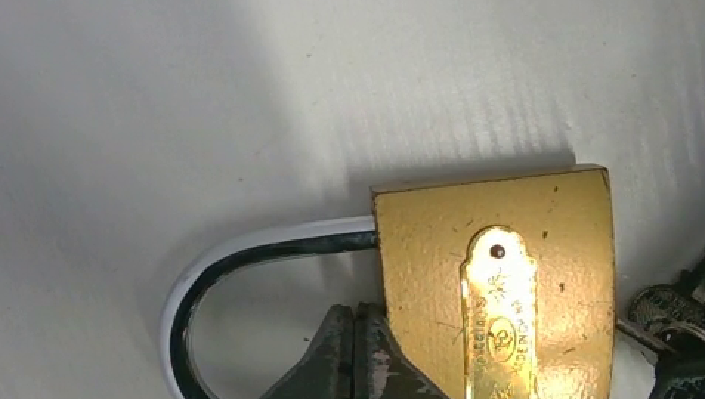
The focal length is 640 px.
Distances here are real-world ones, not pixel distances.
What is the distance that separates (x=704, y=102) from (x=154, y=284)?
13.1 cm

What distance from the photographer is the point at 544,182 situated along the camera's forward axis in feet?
0.428

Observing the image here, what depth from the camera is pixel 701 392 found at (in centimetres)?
12.9

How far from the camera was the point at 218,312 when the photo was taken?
146mm

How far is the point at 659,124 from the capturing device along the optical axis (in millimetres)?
144

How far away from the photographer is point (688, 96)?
0.469 feet

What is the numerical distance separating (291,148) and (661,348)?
0.094 metres

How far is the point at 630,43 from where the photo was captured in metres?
0.140

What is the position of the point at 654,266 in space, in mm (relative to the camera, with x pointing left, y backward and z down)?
(-72, -151, 16)

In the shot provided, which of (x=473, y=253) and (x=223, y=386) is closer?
(x=473, y=253)

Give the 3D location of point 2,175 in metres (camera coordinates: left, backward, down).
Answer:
(0.074, -0.137, -0.005)

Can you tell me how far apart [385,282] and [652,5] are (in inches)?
3.27

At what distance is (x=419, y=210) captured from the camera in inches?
5.13

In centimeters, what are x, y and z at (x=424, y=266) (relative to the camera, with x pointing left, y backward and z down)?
(-1.5, -13.0, 1.4)

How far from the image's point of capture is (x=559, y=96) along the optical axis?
0.462 ft

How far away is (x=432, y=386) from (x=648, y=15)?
96 millimetres

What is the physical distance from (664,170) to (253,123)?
94 mm

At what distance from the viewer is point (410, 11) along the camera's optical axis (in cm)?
13.5
